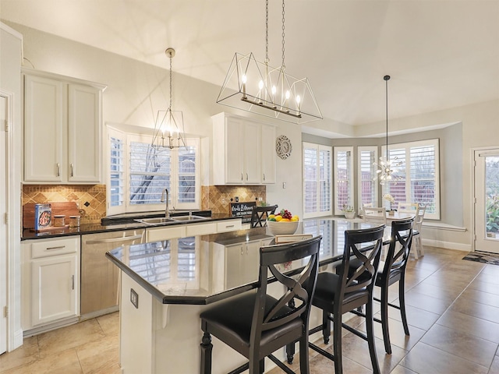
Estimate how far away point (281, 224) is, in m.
2.35
